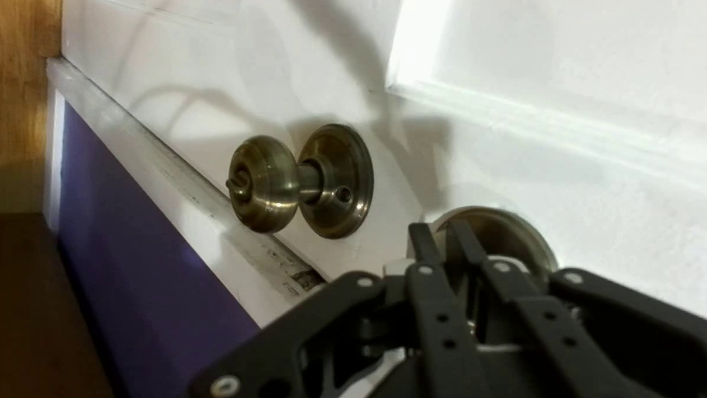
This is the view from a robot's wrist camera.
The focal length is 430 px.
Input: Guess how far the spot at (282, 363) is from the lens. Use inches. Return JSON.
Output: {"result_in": 3.5}
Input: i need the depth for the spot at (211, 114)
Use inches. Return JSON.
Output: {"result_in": 15.2}
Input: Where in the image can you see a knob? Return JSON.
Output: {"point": [265, 185]}
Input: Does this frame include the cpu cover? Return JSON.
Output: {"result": false}
